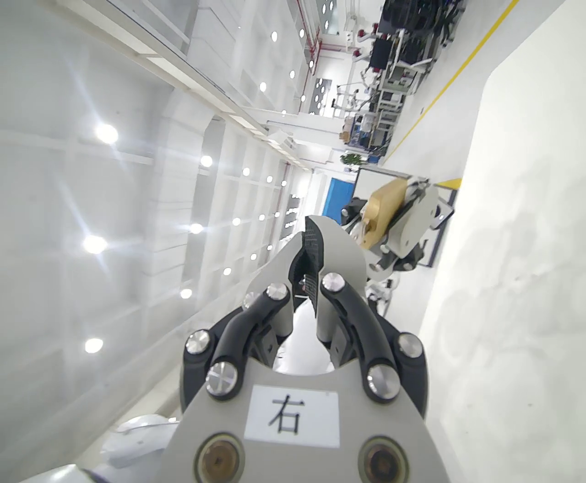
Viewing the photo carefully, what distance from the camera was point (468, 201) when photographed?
38.7cm

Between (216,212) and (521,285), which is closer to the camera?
(521,285)

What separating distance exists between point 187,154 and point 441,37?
4.886m

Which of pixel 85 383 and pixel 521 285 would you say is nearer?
pixel 521 285

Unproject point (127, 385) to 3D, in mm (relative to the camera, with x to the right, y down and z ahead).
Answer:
(-3048, 2757, 3491)

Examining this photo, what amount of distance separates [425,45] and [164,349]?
7765 mm

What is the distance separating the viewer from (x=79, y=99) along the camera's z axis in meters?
2.214

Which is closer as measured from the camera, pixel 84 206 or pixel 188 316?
pixel 84 206

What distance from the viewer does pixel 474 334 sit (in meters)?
0.292

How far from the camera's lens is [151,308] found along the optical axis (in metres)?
3.727

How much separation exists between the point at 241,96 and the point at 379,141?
380.7 cm

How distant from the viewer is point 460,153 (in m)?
2.098

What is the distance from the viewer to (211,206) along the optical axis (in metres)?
4.545

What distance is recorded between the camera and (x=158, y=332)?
3.944 meters

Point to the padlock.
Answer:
[384, 208]

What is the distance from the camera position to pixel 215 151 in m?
4.350

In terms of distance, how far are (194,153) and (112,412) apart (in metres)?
4.768

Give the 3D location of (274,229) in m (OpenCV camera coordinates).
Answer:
(-0.758, -0.024, 7.249)
